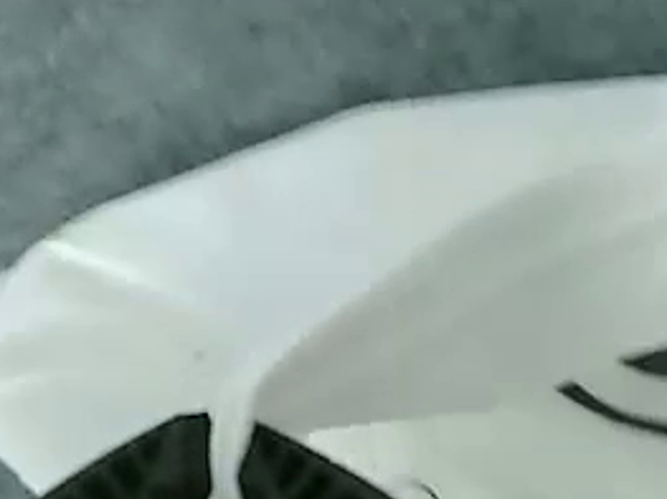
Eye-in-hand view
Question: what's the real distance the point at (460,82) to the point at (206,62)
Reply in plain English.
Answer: The direct distance between the point at (460,82) and the point at (206,62) works out to 6.5 centimeters.

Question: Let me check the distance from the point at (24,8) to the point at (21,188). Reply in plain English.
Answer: distance from the point at (24,8) to the point at (21,188) is roughly 5.0 centimeters

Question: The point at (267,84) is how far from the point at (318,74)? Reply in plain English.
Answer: The straight-line distance between the point at (318,74) and the point at (267,84) is 1.3 centimeters.

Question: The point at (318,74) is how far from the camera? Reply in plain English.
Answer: The point at (318,74) lies at roughly 29.1 centimeters from the camera.

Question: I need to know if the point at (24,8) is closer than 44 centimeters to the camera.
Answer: yes

